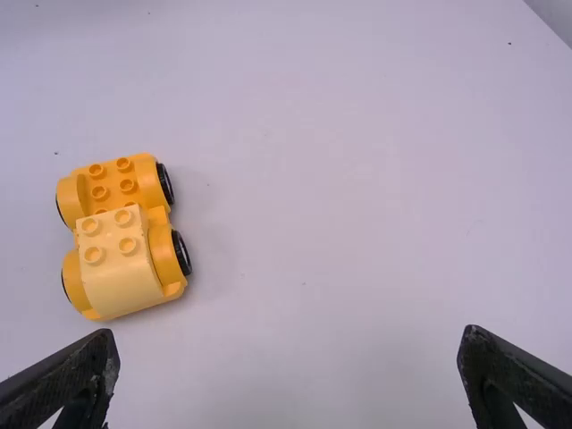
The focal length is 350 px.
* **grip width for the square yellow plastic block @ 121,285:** 3.3 cm
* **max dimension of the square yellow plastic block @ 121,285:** 5.2 cm
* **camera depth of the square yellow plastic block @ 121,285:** 16.8 cm
